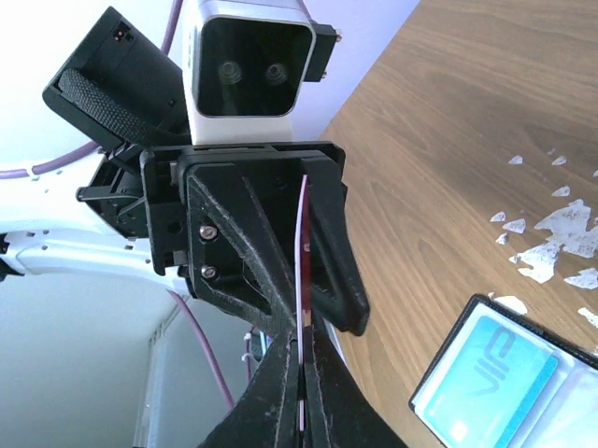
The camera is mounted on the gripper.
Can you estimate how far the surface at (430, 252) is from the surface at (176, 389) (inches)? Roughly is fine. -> 23
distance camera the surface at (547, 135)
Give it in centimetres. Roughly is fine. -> 29
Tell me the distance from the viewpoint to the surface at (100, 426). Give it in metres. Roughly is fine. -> 1.03
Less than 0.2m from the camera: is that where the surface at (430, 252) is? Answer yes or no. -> No
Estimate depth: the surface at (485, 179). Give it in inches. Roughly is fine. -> 13
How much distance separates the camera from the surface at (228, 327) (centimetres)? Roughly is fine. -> 60
